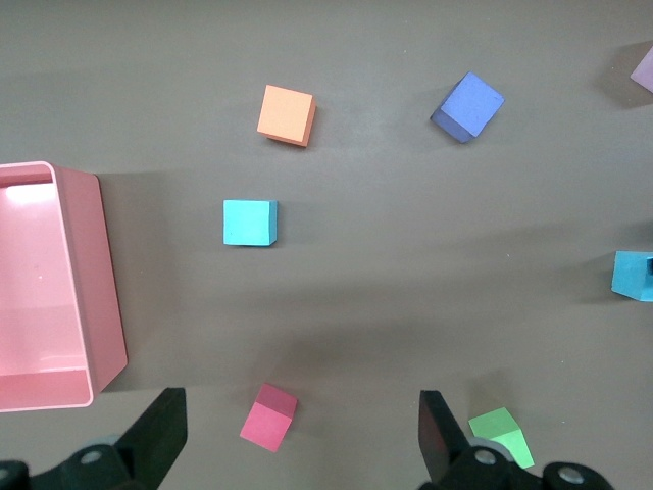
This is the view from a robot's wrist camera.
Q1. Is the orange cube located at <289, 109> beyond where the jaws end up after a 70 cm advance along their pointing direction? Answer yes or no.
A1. no

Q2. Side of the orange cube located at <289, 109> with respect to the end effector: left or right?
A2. left

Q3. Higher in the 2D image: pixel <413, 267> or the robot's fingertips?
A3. pixel <413, 267>

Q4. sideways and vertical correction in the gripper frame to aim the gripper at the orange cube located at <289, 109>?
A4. 4.2 cm to the left and 21.0 cm up

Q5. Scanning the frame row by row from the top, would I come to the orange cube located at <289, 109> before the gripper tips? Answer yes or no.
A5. yes

